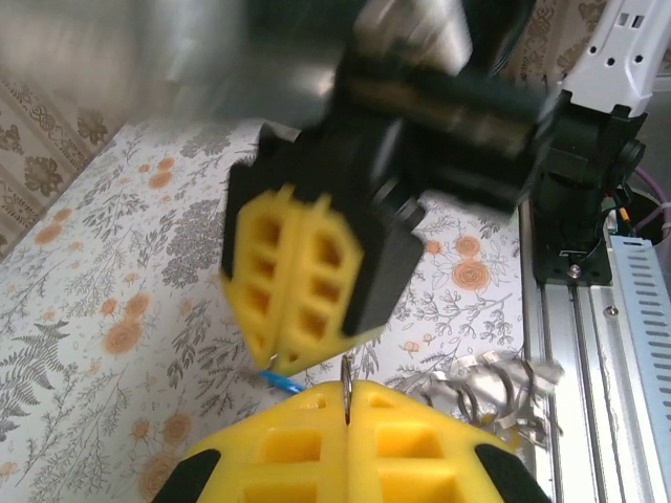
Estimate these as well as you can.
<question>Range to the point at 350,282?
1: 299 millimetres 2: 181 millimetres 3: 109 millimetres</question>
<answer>3</answer>
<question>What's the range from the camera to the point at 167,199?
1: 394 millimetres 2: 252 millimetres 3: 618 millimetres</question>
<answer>3</answer>
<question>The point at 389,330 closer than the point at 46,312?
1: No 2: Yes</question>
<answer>2</answer>
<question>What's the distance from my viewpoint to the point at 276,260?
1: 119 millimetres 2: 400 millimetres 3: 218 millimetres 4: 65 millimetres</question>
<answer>1</answer>
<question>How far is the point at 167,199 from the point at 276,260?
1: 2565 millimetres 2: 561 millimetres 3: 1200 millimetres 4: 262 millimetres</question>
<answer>2</answer>
